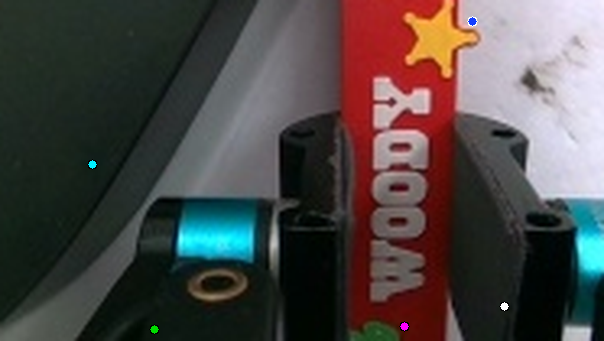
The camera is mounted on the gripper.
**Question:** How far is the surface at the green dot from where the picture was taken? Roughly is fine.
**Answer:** Approximately 7 cm.

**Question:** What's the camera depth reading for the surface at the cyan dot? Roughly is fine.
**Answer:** Approximately 12 cm.

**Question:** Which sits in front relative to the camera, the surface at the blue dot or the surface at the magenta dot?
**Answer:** The surface at the magenta dot.

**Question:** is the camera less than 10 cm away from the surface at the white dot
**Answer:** Yes.

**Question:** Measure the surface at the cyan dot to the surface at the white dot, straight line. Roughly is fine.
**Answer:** Approximately 8 cm.

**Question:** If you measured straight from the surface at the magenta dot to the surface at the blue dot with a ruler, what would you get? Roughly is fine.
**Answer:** Approximately 5 cm.

